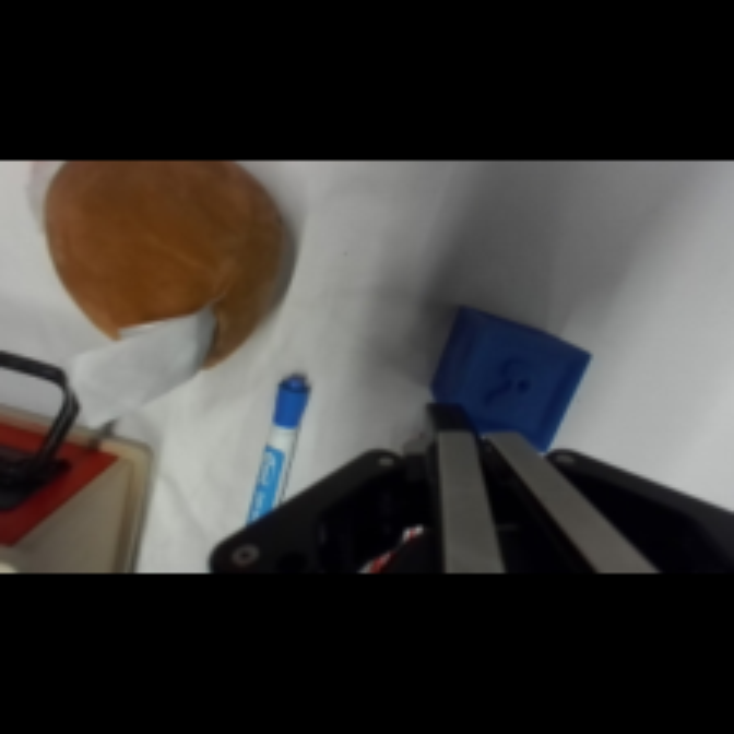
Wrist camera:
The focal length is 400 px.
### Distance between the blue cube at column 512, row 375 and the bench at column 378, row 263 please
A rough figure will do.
0.10m

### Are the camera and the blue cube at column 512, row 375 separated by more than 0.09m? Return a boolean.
true

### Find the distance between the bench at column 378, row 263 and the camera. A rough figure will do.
0.22m

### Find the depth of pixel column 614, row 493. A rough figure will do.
0.10m

